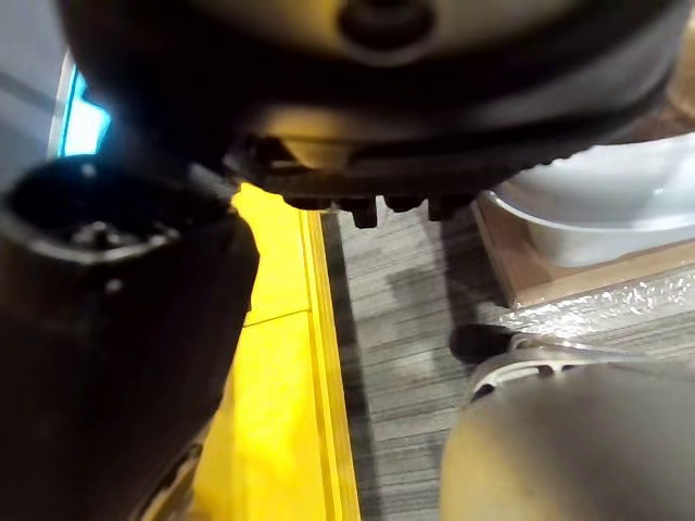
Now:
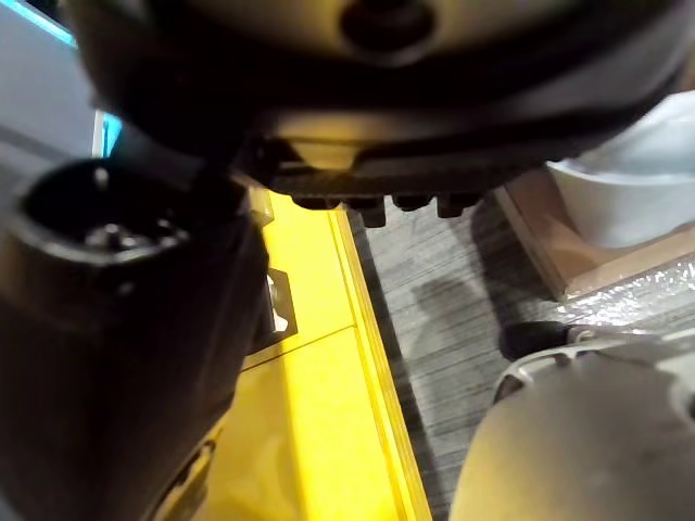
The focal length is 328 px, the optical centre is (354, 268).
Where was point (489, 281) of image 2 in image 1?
[449, 281]
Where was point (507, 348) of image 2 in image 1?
[456, 347]
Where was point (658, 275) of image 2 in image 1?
[605, 295]
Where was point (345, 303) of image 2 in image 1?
[302, 286]
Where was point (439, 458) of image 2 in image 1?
[377, 443]
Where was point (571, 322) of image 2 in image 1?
[518, 329]
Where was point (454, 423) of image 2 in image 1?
[397, 412]
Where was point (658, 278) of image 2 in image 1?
[604, 298]
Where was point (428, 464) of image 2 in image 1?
[365, 448]
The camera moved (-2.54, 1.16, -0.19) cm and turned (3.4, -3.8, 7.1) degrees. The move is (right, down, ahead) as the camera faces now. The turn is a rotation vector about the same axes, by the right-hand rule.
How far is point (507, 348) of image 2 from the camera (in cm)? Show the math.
Match in image 1: (456, 347)
Lens distortion: small
With the camera's turn undone = (456, 347) rotated by (-3.4, 3.8, -7.1) degrees = (493, 355)
Parallax in x = 493 - 507 = -14 px
Pixels from centre = 493 - 354 = 139 px
Depth = (focal length * move right - pixels from centre * move ahead) / parallax = (328 * (-2.54) - 139 * (-0.19)) / (-14) = (-833.12 - (-26.41)) / (-14) = -806.71 / (-14) = 57.6 cm
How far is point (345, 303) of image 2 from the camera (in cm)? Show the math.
Match in image 1: (302, 286)
Lens distortion: small
With the camera's turn undone = (302, 286) rotated by (-3.4, 3.8, -7.1) degrees = (328, 310)
Parallax in x = 328 - 345 = -17 px
Pixels from centre = 328 - 354 = -26 px
Depth = (focal length * move right - pixels from centre * move ahead) / parallax = (328 * (-2.54) - (-26) * (-0.19)) / (-17) = (-833.12 - 4.94) / (-17) = -838.06 / (-17) = 49.3 cm
